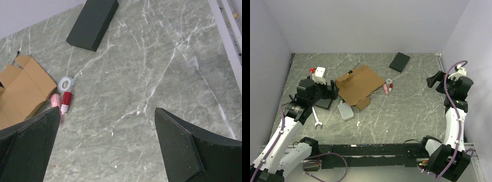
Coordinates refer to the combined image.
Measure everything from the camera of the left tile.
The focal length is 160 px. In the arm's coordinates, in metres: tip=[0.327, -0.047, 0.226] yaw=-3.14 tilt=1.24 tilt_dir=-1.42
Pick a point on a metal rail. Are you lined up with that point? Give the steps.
Metal rail: pixel (241, 75)
Where the gripper would land, going straight down: (152, 132)
Offset right in the picture ≈ 0.176 m
Offset up in the picture ≈ 0.098 m
Picture right, in the arm's axes = (cos(yaw), sin(yaw)) = (cos(-3.14), sin(-3.14)) = (-1.000, -0.002)
Picture up, in the arm's axes = (-sin(yaw), cos(yaw)) = (0.002, -1.000)
Move = offset right × picture right + offset up × picture up = 0.176 × (-1.000, -0.002) + 0.098 × (0.002, -1.000) = (-0.176, -0.098) m
New position = tip + move = (0.327, -0.047) + (-0.176, -0.098) = (0.151, -0.145) m
Distance to move = √((-0.176)² + (-0.098)²) = 0.201 m
Lined up (within 0.02 m)? 0.201 ≥ 0.02, so no
